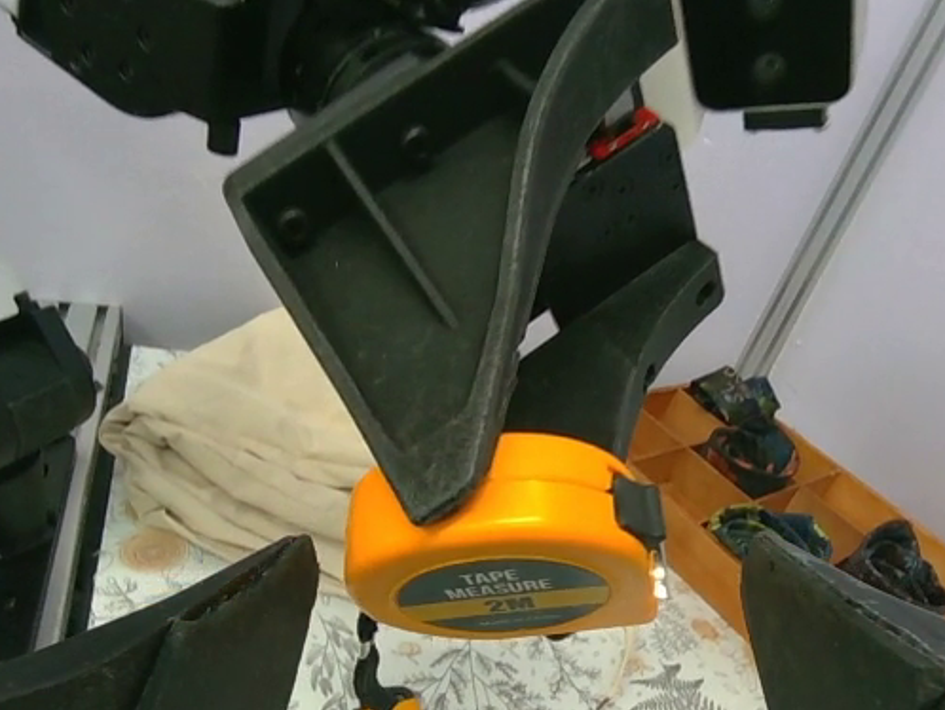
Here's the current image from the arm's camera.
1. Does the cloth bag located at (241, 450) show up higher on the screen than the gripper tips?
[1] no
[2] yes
[2]
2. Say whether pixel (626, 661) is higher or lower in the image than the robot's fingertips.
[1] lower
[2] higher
[1]
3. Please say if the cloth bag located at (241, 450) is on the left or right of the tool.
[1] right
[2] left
[2]
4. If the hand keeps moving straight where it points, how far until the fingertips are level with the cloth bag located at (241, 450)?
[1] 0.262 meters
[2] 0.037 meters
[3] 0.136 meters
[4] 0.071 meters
[1]
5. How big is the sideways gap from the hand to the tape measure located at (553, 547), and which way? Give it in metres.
Right 0.005 meters.
